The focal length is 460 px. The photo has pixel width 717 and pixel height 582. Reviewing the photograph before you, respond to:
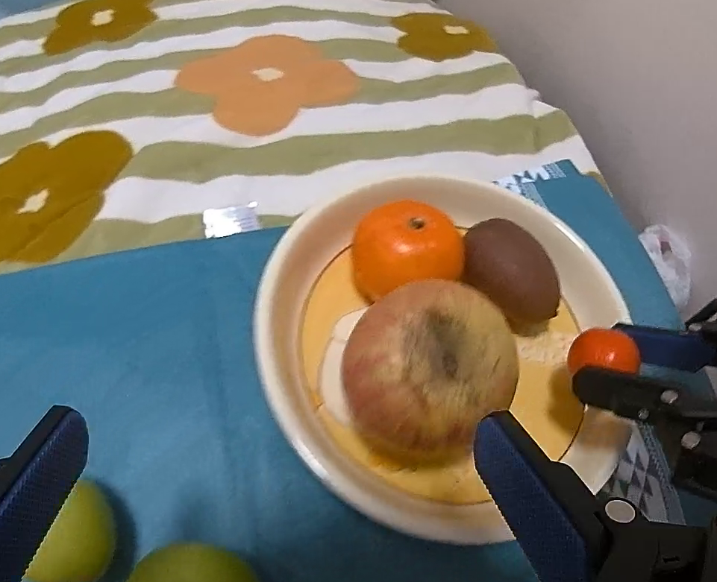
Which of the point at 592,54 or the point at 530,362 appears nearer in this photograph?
the point at 530,362

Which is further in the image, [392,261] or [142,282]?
[142,282]

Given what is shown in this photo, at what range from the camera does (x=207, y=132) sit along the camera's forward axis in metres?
0.585

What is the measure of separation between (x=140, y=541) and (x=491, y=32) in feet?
4.102

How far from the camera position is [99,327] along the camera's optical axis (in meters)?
0.219

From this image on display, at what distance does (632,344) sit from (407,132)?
0.515 metres

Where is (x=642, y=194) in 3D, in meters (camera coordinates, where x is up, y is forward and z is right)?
(0.181, 0.763, 0.566)

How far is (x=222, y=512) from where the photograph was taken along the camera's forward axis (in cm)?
17.9

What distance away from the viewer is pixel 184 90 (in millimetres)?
627

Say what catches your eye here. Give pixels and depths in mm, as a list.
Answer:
- kiwi (514, 270): 228 mm
- plate (279, 339): 201 mm
- apple (428, 372): 157 mm
- small mandarin (603, 350): 185 mm
- blue cloth (107, 346): 213 mm

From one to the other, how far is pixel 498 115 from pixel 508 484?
0.675m

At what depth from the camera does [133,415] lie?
196 millimetres

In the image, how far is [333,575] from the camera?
171 millimetres

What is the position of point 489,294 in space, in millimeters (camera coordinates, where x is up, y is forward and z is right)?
(-2, 234, 69)

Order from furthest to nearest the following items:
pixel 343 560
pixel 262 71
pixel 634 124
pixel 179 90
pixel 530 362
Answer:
pixel 634 124, pixel 262 71, pixel 179 90, pixel 530 362, pixel 343 560

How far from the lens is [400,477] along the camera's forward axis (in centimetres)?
19.3

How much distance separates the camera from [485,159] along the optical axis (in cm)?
61.1

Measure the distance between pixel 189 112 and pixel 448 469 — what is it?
1.962 feet
